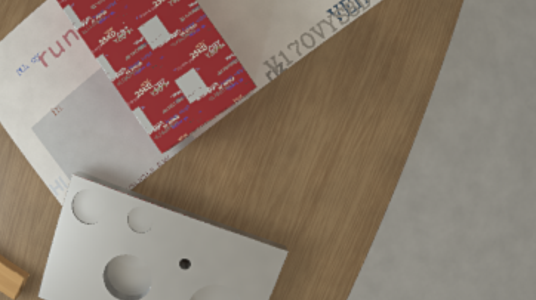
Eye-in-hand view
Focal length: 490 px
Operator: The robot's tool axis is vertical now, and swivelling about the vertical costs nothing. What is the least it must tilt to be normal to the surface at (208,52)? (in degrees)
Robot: 0
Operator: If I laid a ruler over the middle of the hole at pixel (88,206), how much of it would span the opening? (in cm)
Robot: 3.3
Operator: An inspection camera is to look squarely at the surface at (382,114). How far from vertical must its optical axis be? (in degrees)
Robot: 0
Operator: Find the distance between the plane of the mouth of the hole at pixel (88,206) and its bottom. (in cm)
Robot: 0.4
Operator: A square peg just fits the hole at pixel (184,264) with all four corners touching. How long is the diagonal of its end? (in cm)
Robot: 1.1
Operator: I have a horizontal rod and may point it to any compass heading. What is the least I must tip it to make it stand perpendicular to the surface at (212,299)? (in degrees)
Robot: 90
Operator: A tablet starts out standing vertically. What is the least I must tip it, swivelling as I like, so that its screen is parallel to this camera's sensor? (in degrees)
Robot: 84
